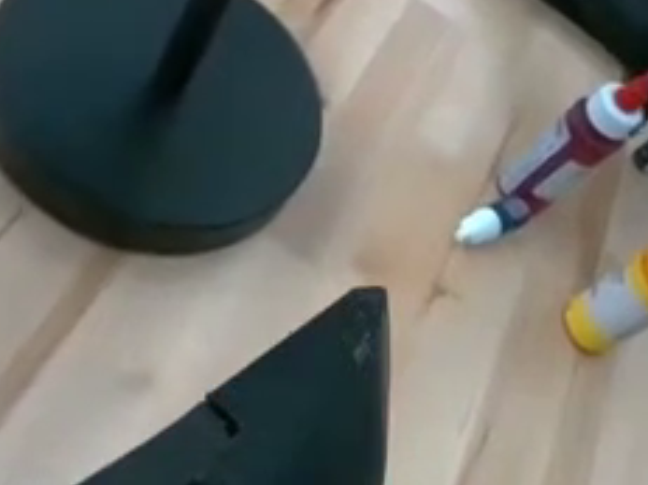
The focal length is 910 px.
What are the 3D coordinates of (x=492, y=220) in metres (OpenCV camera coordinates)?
(0.091, -0.012, 0.484)

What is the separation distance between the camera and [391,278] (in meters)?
0.459

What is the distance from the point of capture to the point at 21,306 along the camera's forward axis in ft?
1.249

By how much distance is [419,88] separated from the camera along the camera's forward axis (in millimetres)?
530

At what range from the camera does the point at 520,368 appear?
1.533ft

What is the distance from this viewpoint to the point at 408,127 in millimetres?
512

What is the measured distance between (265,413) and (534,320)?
1.405 ft

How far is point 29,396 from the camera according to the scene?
1.204ft

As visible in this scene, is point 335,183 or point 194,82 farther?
point 335,183

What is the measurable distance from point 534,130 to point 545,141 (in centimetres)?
8.0

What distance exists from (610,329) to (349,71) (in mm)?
203

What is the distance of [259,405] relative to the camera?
7.7 cm

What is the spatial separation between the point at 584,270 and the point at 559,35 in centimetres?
18.8

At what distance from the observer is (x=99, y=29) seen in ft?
1.377

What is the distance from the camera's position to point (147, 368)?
39.0 cm

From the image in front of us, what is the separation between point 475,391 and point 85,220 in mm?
198

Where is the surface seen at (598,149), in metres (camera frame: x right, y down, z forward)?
(0.144, -0.048, 0.458)

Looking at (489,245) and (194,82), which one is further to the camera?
(489,245)

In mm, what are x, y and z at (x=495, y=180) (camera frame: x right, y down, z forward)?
(100, -36, 521)

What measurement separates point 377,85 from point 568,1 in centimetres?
19.4
